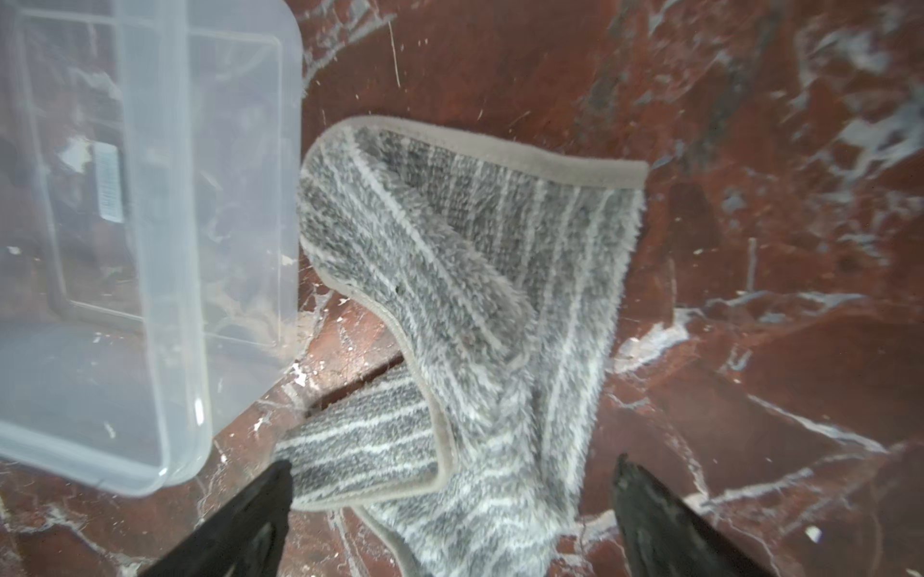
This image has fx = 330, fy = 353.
Horizontally, the barcode sticker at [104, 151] is offset from the gripper to the left.
To aim the arm at the grey cloth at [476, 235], jog it 9 mm to the right and 47 mm up.
The forward distance from the fingertips along the approach axis to the barcode sticker is 110 mm.
Along where the gripper points, the separation between its tips and the grey cloth is 66 mm.
